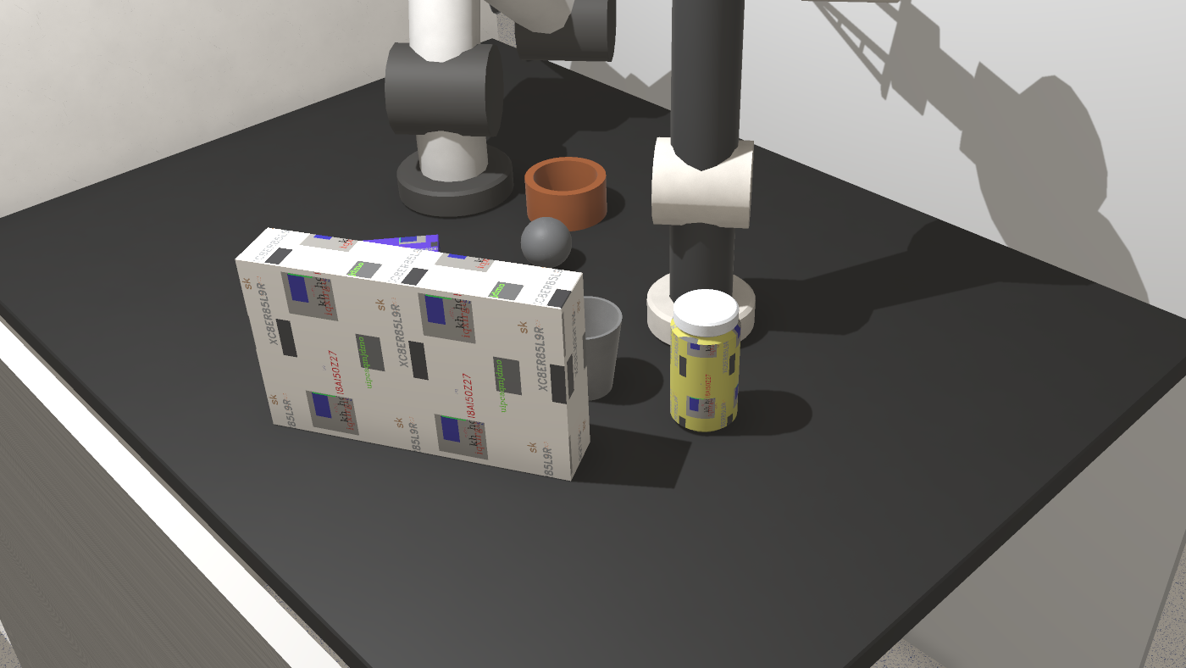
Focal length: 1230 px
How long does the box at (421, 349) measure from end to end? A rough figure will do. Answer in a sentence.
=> In the real world, the longest dimension of the box at (421, 349) is about 1 ft.
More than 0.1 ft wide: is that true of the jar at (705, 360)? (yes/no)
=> yes
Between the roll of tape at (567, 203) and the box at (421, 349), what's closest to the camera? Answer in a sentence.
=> Comparing the roll of tape at (567, 203) and the box at (421, 349), the smaller distance from the camera belongs to the box.
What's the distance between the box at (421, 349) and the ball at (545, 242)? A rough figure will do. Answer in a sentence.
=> A string stretched from the box at (421, 349) to the ball at (545, 242) would measure 1 ft.
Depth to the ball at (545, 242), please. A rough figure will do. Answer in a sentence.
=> Looking through the camera, the ball at (545, 242) is about 4 ft away.
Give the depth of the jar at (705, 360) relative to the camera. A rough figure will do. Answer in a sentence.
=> The photo places the jar at (705, 360) at a depth of 4 ft.
